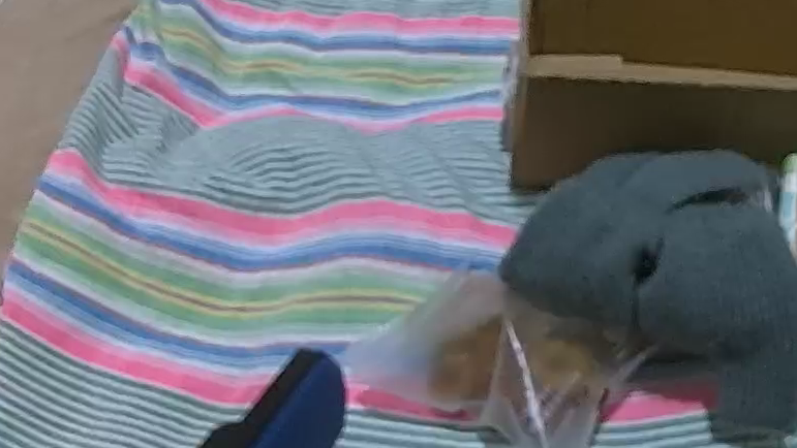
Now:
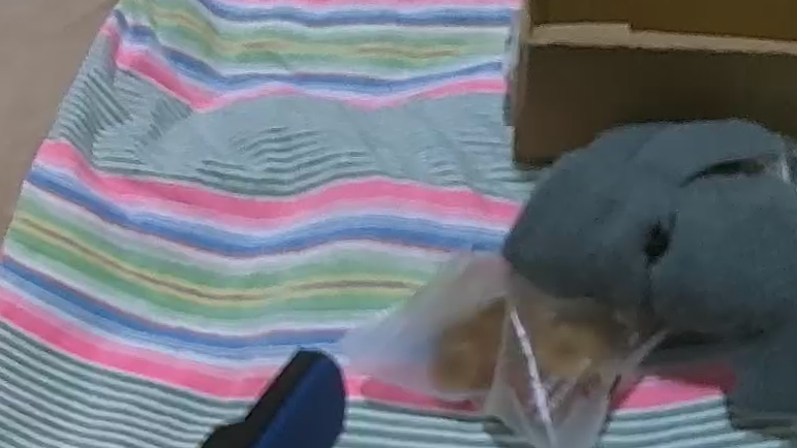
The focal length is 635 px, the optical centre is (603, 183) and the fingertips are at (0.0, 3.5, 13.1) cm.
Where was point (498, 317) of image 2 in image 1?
[494, 332]
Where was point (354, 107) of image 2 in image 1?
[355, 130]
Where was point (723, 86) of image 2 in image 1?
[710, 117]
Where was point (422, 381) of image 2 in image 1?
[420, 391]
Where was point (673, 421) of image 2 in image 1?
[658, 433]
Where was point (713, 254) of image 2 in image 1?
[699, 277]
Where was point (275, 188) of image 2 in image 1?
[279, 205]
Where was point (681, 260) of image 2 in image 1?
[668, 282]
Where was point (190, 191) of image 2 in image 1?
[197, 205]
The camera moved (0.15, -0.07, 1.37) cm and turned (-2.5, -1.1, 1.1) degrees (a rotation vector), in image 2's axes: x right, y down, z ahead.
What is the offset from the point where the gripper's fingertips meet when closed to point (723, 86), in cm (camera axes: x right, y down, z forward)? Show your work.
In image 1: (710, 117)
Lens distortion: small
Without the rotation = (710, 117) rotated by (2.5, 1.1, -1.1) degrees = (722, 86)
Shift in x = 722 - 723 = -1 px, too small to triangulate
Depth ≈ 24.8 cm
Right of the camera ≈ 4.8 cm
Down from the camera ≈ -3.9 cm
From the fingertips = (right, down, depth) - fingertips = (4.8, -3.9, 24.8) - (0.0, 3.5, 13.1) = (4.8, -7.4, 11.7) cm
Would the fingertips close on that exact spot? no
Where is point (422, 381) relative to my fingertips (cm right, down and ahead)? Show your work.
In image 1: (420, 391)
Lens distortion: too large to triangulate
Depth ≈ 19.7 cm
Right of the camera ≈ -6.0 cm
Down from the camera ≈ 6.6 cm
From the fingertips = (right, down, depth) - fingertips = (-6.0, 6.6, 19.7) - (0.0, 3.5, 13.1) = (-6.0, 3.1, 6.6) cm
Would the fingertips close on that exact spot? no
